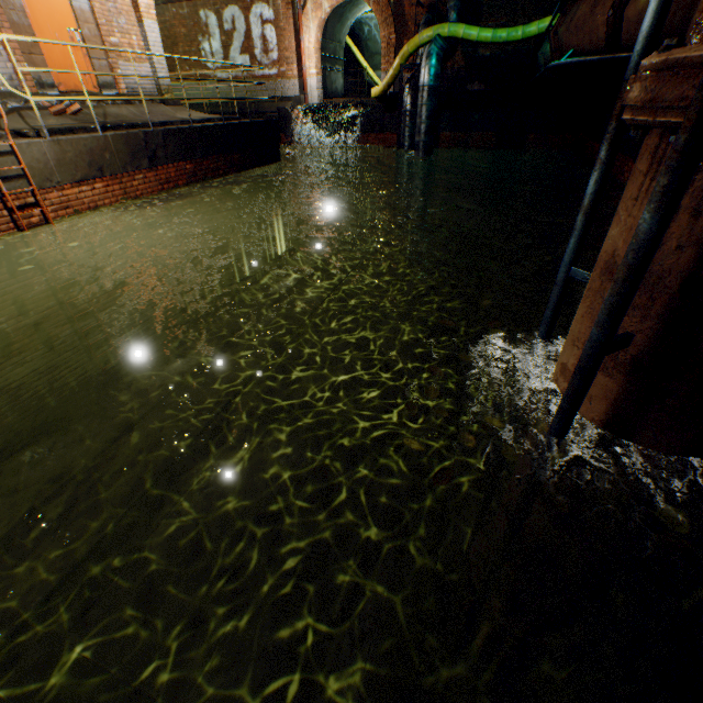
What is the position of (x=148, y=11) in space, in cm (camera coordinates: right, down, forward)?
(-523, -877, 906)

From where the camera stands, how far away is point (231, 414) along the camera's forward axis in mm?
7789

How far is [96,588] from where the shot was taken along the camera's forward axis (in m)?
5.04

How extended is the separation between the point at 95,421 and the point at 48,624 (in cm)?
338

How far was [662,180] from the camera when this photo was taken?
1254 mm

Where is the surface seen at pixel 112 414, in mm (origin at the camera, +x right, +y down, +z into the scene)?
(-4877, 1289, 7176)

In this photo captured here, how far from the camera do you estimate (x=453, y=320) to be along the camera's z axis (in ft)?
35.9

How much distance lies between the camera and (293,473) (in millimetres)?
6688

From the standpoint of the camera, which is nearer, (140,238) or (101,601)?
(101,601)

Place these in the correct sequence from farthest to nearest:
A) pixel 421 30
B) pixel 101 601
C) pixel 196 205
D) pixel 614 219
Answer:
1. pixel 421 30
2. pixel 196 205
3. pixel 101 601
4. pixel 614 219

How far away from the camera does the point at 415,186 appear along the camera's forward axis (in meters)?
12.9

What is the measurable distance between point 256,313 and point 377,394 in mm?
4719

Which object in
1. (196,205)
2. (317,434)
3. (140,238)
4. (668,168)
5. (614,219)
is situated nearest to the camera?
(668,168)

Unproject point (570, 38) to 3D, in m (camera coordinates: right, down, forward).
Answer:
(4.03, -5.74, 6.46)

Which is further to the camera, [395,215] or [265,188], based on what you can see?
[395,215]

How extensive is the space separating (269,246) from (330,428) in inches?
311

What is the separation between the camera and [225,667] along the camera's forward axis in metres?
4.41

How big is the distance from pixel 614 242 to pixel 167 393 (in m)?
8.27

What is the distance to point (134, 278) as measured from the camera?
309 inches

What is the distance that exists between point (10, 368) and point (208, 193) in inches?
236

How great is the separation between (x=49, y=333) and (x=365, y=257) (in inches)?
455

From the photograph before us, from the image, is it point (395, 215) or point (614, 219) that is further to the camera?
point (395, 215)

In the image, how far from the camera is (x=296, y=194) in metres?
17.8
